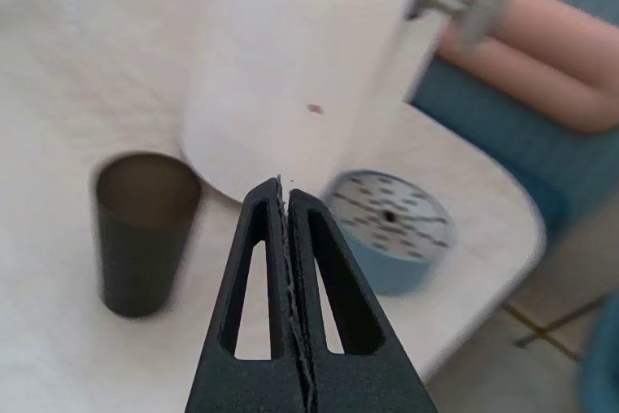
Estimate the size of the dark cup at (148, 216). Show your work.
Actual span ≈ 12.4 cm
Endpoints: (148, 153), (148, 314)
Apparent span = 314 − 153 = 161 px
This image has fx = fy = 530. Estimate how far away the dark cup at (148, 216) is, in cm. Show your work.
Distance from the camera = focal length × actual span ÷ apparent span = 530 × 12.4 ÷ 161 = 40.8 cm
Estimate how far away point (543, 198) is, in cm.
134.8
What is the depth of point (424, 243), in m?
0.479
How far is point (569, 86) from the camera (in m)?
1.157
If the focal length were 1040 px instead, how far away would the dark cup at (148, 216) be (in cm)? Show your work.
Distance from the camera = focal length × actual span ÷ apparent span = 1040 × 12.4 ÷ 161 = 80.1 cm
